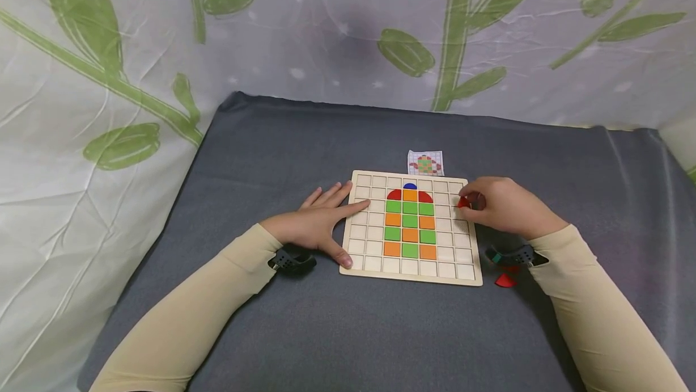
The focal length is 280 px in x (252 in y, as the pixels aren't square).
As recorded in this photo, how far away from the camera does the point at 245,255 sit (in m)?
0.36

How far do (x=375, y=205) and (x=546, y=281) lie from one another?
0.28 metres

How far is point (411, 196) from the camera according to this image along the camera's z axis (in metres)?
0.51

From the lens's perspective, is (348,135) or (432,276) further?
(348,135)

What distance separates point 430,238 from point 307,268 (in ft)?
0.68

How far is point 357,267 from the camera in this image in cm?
43.5

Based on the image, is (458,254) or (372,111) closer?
(458,254)

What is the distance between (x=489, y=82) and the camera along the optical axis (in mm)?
525

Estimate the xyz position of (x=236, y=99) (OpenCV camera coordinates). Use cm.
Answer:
(-25.6, -24.4, 64.0)

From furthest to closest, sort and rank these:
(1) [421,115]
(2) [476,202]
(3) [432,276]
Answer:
(1) [421,115], (2) [476,202], (3) [432,276]

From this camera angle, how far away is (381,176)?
53.5cm

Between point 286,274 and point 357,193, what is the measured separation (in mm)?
197

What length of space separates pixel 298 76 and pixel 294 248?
379 mm

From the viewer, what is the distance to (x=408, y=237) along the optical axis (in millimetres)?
458

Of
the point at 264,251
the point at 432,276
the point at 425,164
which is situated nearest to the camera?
the point at 264,251

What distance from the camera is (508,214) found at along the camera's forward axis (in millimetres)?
377

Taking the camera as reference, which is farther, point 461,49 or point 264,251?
point 461,49

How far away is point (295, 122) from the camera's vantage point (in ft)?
2.02

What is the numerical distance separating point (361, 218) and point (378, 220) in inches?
1.19

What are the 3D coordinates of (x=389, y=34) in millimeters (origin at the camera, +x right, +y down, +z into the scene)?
(66, -288, 442)

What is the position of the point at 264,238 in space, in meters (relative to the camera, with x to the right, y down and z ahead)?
(-0.114, 0.064, 0.379)

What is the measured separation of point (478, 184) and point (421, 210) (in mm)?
108

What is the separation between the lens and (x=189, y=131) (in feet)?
1.68
